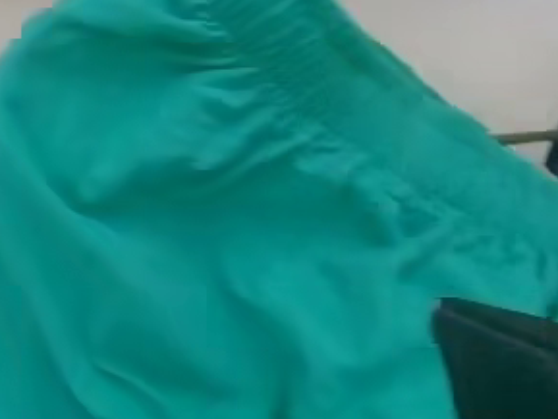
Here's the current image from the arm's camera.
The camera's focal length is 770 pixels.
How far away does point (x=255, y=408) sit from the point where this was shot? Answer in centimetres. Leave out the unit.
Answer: 24.0
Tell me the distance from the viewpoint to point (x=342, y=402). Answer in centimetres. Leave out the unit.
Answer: 23.7
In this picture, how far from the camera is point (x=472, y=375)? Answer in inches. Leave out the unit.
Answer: 3.8
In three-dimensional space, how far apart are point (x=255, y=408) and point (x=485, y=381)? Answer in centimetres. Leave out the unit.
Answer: 15.5
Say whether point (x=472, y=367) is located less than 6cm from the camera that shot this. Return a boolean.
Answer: false
